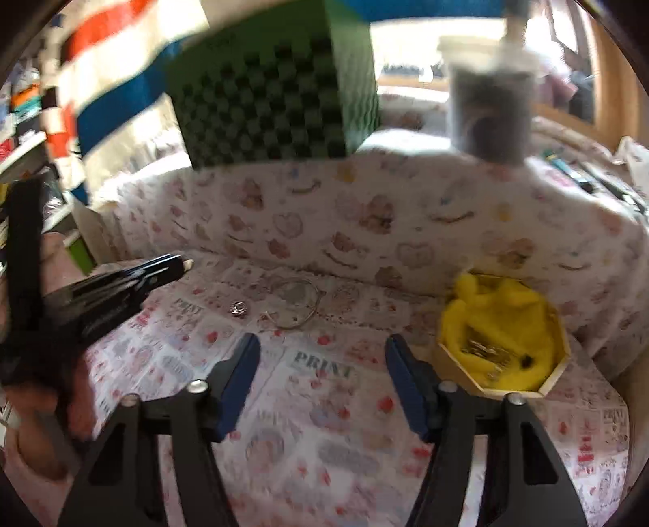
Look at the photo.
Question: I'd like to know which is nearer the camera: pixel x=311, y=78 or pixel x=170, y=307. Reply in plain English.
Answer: Weighing pixel x=311, y=78 against pixel x=170, y=307 for camera distance, the nearer is pixel x=311, y=78.

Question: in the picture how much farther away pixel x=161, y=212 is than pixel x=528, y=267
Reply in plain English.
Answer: From the camera, pixel x=161, y=212 is more distant than pixel x=528, y=267 by 165 millimetres.

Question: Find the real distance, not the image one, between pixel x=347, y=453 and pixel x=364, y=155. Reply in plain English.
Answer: In the real scene, pixel x=347, y=453 and pixel x=364, y=155 are separated by 220 millimetres, point to point.

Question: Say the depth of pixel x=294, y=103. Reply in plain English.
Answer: Measured from the camera, pixel x=294, y=103 is 143 millimetres away.

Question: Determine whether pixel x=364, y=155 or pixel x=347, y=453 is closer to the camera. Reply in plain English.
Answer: Of pixel x=364, y=155 and pixel x=347, y=453, the camera is closer to pixel x=347, y=453.

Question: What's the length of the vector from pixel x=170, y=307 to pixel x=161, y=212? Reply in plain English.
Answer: Between pixel x=170, y=307 and pixel x=161, y=212, the distance is 174 millimetres.

